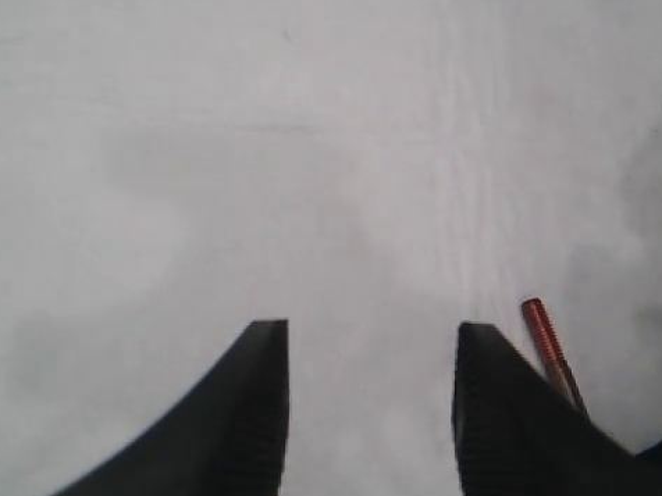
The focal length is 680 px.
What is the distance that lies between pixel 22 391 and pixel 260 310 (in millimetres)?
82

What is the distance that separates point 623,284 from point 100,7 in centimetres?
25.7

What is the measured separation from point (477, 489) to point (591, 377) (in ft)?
0.68

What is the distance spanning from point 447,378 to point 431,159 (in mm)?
95

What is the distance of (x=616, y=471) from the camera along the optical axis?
75 mm

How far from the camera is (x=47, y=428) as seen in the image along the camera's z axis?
23.6cm

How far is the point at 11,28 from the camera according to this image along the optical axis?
27.5 cm

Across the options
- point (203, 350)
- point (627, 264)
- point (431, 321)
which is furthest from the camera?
point (627, 264)

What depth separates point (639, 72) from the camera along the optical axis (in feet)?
1.15

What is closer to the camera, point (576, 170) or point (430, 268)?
point (430, 268)

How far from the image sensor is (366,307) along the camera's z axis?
0.28 m

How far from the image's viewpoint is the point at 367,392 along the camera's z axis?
0.27 m

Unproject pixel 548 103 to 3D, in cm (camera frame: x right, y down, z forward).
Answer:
(10.7, -7.1, 32.9)

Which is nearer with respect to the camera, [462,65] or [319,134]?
[319,134]

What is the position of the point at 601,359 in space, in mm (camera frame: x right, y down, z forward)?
(115, 47, 293)

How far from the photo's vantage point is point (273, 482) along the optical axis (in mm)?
110

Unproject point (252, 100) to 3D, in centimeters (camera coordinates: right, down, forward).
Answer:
(-3.4, -6.3, 29.1)

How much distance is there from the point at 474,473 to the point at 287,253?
6.91 inches

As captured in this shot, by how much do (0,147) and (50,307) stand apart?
0.209 ft

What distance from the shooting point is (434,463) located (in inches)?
10.35

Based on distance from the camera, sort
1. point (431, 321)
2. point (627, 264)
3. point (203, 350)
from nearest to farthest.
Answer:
point (203, 350), point (431, 321), point (627, 264)

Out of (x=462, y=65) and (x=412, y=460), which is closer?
(x=412, y=460)

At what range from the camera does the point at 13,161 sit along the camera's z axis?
25.9cm
